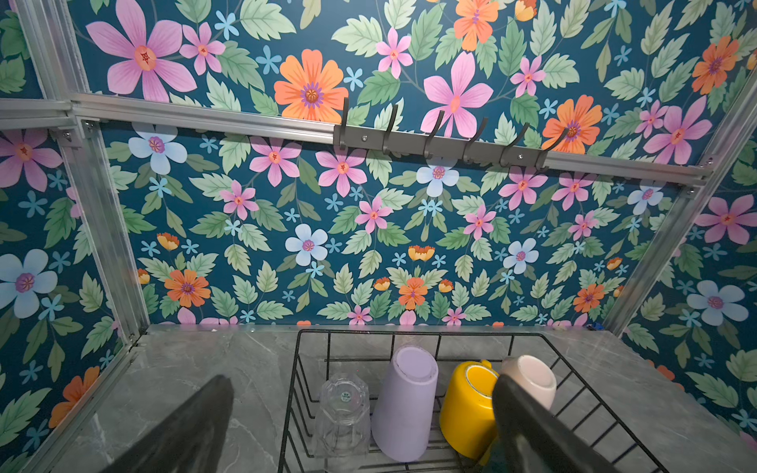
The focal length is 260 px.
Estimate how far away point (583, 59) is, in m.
0.463
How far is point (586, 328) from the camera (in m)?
0.736
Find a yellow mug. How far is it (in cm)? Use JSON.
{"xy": [466, 416], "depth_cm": 35.6}
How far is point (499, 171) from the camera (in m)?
0.540
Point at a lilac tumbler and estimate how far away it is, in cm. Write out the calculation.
Pixel: (400, 421)
Edge pixels: (377, 399), (433, 407)
Size in the image = √((433 - 377)² + (407 - 399)²) = 57 px
True size ≈ 7.4 cm
Depth = focal length × true size / size in the image = 260 × 7.4 / 57 = 33.8 cm
